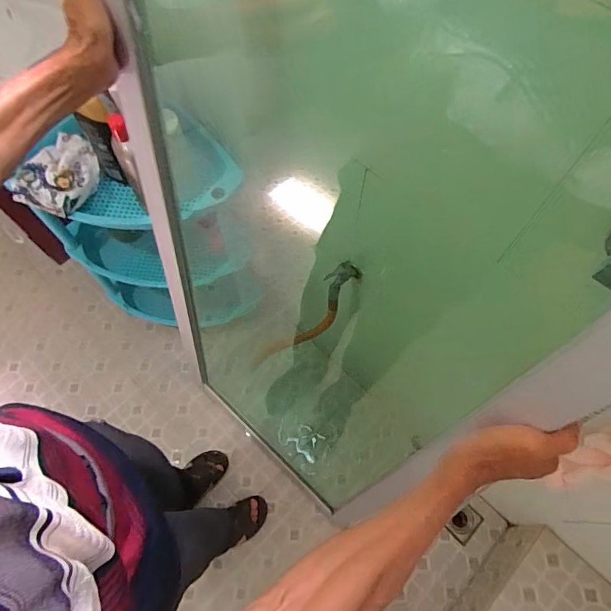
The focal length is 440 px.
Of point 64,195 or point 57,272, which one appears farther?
point 57,272

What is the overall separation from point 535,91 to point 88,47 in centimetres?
53.2

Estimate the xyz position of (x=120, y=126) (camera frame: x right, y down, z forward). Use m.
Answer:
(-0.316, -0.305, 0.750)

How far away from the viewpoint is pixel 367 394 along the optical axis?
137.6 cm

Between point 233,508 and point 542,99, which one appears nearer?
point 542,99

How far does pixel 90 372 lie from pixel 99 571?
1223 millimetres

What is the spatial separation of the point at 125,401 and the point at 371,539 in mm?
1188

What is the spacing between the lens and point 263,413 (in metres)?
1.41

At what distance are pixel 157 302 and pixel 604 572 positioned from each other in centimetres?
133.7

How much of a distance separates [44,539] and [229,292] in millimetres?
1369

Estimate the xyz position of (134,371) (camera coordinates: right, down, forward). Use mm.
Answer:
(-560, 218, 1437)

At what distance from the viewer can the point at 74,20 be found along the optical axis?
1.497 feet

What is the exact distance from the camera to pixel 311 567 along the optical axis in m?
0.39

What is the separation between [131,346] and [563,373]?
54.27 inches

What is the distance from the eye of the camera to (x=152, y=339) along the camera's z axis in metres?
1.48

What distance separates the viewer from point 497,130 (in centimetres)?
64.9

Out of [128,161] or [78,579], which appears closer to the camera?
[78,579]

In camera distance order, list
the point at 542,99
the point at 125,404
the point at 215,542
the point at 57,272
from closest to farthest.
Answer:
the point at 542,99
the point at 215,542
the point at 125,404
the point at 57,272

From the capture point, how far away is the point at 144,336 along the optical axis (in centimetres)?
148.1

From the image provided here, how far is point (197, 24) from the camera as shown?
59.0 cm

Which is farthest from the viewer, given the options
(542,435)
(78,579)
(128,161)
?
(128,161)

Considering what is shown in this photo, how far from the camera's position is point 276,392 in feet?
4.67

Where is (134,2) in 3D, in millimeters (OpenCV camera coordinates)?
(-178, -314, 458)
